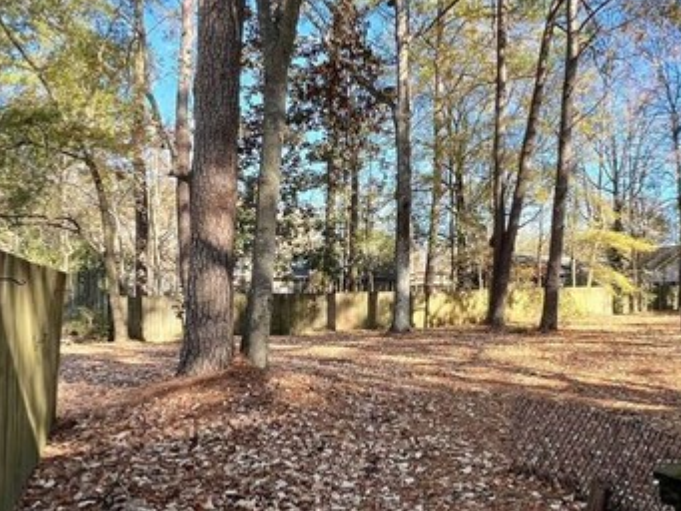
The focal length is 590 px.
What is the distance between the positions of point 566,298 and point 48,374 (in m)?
21.5

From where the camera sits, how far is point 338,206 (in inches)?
788

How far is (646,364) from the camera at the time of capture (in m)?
8.30

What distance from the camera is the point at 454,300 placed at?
17313 mm

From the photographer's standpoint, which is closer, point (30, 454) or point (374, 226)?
point (30, 454)

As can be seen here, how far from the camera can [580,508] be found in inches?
128

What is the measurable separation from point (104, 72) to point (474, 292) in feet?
37.0

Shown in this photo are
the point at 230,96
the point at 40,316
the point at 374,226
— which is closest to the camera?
the point at 40,316

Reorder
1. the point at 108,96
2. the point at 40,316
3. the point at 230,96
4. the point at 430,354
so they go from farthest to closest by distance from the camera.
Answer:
1. the point at 108,96
2. the point at 430,354
3. the point at 230,96
4. the point at 40,316

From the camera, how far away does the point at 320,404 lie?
520 centimetres

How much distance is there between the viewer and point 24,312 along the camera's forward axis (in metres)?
3.88

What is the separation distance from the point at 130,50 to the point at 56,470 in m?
12.8

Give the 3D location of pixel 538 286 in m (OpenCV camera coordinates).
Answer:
(7.95, 1.24, 22.54)

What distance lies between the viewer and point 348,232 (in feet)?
63.2

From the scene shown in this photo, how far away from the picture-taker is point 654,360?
8679mm

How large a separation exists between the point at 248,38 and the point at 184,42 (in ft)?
5.69

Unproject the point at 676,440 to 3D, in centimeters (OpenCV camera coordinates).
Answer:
(222, 122, 357)

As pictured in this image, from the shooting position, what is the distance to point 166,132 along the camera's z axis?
48.8 ft

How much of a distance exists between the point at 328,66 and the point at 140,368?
27.4 ft

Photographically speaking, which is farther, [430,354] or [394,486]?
[430,354]

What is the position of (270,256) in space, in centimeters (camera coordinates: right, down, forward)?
(-66, 2, 621)

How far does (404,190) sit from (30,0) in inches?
336

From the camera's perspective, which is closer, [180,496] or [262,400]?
[180,496]
